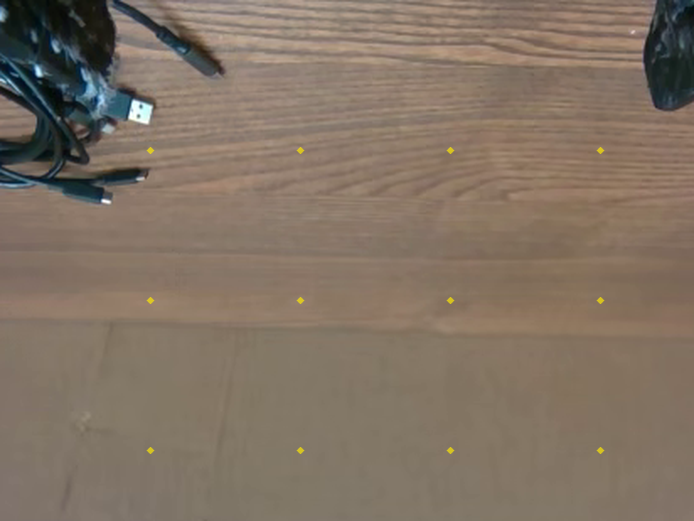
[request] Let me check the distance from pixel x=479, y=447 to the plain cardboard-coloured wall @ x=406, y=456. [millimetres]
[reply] 76 mm
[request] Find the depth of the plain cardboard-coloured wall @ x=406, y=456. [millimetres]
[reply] 559 mm
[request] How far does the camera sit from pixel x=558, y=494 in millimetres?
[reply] 535 mm
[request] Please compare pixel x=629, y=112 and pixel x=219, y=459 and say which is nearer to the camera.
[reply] Pixel x=629, y=112
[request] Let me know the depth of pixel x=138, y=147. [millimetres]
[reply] 374 mm
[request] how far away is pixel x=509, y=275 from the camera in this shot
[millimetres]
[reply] 498 mm
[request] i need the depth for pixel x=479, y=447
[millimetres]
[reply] 561 mm
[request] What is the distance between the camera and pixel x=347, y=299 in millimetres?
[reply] 555 mm
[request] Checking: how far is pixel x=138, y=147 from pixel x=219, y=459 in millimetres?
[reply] 338 mm
